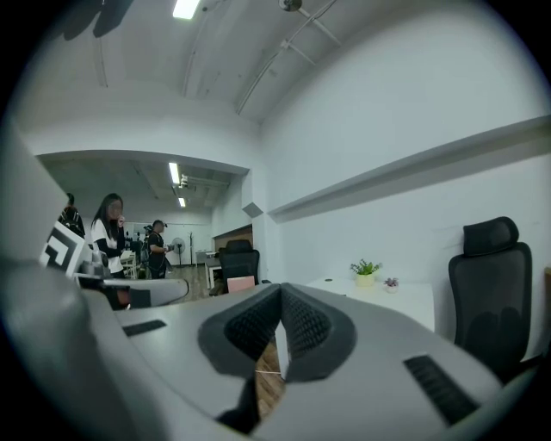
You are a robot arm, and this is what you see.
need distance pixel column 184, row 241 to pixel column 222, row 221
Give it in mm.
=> Around 2758mm
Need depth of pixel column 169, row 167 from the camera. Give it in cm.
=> Around 240.2cm
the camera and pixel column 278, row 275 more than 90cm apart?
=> Yes
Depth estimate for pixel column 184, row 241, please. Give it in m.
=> Around 4.942m
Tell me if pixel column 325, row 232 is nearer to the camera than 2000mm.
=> Yes
